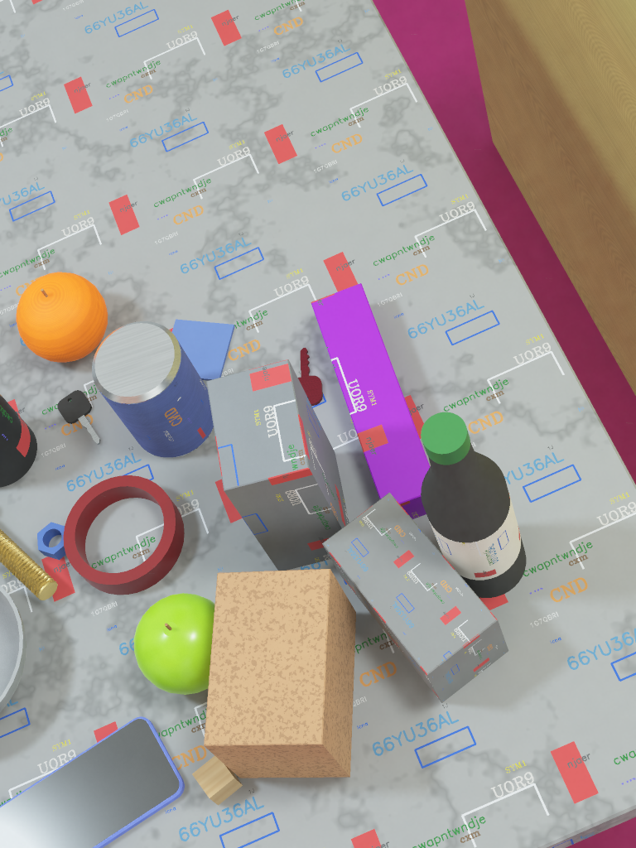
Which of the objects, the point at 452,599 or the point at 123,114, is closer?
the point at 452,599

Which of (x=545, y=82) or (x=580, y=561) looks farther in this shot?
(x=545, y=82)

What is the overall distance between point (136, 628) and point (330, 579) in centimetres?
20.3

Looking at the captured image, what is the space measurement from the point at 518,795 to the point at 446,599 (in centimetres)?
15.1

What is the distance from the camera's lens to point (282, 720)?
106.1 cm

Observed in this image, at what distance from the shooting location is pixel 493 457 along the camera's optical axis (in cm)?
122.1

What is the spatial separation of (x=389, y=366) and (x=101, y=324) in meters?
0.26

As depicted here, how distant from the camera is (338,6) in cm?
146.5

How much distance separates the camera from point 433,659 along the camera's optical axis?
1082 millimetres

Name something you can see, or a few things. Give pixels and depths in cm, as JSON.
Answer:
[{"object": "tile", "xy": [204, 345], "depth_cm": 132.5}, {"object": "bottle", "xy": [470, 509], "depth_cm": 103.6}]

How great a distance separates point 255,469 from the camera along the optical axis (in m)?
1.08

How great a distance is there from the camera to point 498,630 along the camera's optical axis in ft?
3.62

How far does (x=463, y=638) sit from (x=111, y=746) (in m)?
0.29

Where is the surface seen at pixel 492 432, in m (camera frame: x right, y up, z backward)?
(0.141, -0.007, -1.231)

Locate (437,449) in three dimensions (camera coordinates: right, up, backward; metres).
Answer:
(0.077, -0.016, -0.978)

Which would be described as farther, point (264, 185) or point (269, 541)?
point (264, 185)

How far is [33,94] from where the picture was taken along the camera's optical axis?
150.1 cm

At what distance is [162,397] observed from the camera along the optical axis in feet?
3.93
